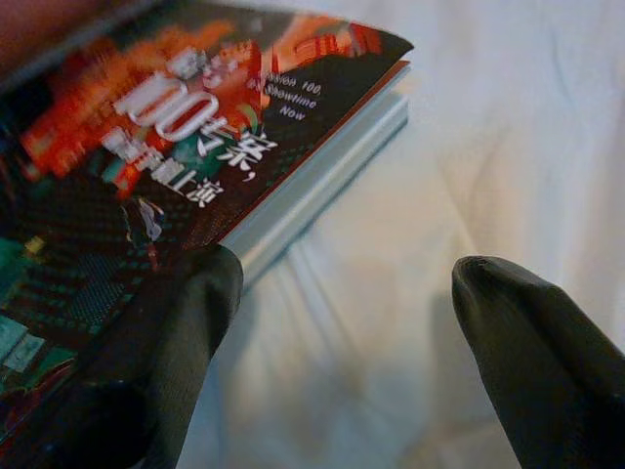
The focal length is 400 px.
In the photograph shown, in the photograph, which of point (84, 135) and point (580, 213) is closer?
point (580, 213)

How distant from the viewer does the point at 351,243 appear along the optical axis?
0.421ft

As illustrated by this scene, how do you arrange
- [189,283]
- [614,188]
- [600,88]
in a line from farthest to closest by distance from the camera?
[600,88] > [614,188] > [189,283]

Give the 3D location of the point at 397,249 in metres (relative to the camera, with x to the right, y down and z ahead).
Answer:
(0.028, 0.007, 0.126)

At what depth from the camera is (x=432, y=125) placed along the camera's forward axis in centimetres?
15.2

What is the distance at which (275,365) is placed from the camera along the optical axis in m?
0.109

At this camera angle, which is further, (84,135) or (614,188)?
(84,135)

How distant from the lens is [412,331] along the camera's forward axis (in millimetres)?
110

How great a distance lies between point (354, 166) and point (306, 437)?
0.282 feet

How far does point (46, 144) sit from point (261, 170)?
0.091 m

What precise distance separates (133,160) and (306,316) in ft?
0.271

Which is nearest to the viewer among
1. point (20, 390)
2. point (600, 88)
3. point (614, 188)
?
point (20, 390)

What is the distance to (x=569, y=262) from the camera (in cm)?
11.5

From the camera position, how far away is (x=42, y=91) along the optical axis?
0.558 ft

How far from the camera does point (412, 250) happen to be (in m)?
0.125

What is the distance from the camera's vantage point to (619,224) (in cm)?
11.9

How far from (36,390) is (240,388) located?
52 mm

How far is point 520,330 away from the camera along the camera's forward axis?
0.236 ft

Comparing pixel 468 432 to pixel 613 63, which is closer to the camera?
pixel 468 432

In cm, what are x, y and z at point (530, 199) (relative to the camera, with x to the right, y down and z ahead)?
(7.2, -0.9, 12.8)

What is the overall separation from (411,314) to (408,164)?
0.057m

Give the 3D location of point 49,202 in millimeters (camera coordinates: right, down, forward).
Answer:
(-91, -9, 138)

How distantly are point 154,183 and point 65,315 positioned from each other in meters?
0.048
